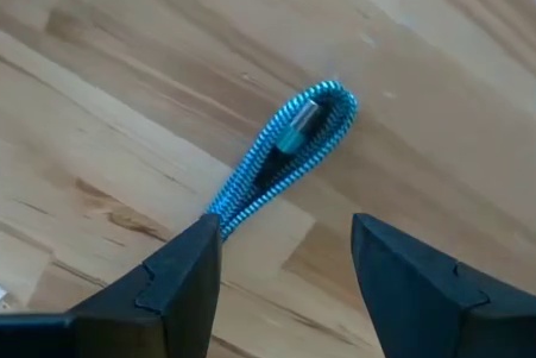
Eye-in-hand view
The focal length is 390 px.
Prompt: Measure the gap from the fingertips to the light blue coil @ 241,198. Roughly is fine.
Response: 3in

